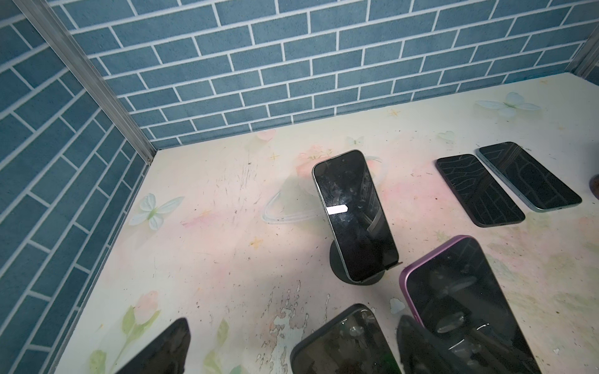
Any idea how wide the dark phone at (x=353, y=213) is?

~2.8 in.

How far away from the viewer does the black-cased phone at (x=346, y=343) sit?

~6.1 in.

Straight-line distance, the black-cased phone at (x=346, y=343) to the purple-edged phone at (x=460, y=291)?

~3.8 in.

